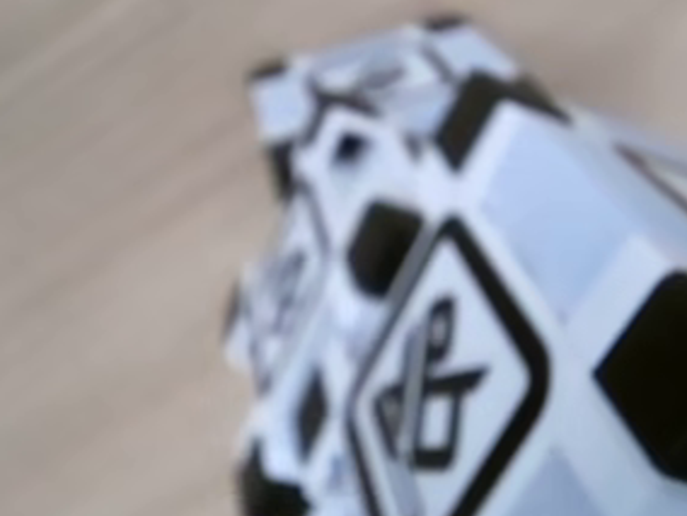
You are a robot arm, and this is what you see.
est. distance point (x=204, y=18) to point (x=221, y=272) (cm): 7.5
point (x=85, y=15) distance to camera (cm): 15.1
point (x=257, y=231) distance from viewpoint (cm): 17.9
